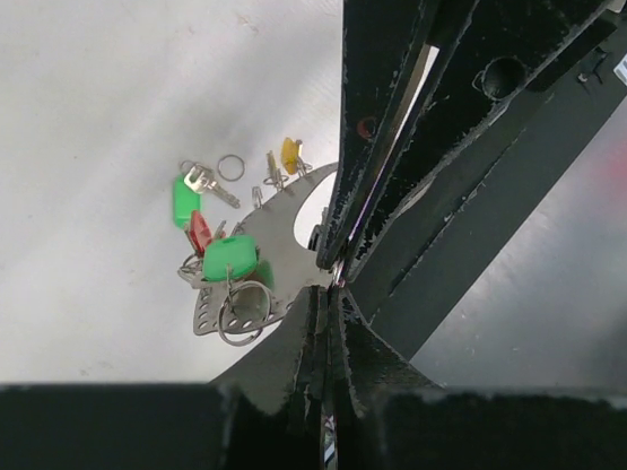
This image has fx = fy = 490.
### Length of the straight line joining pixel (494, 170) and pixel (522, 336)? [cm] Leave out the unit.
18.7

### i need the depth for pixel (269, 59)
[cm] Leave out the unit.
42.2

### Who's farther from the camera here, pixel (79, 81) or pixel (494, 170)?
pixel (494, 170)

